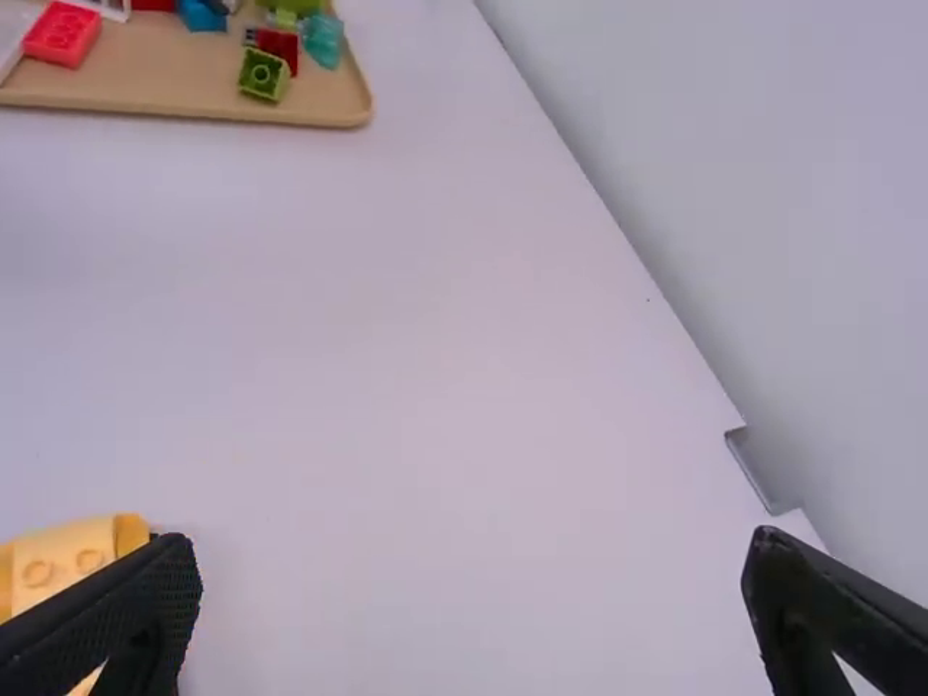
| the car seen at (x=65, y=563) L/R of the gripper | left |
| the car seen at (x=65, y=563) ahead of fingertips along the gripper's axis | 8.3 cm |
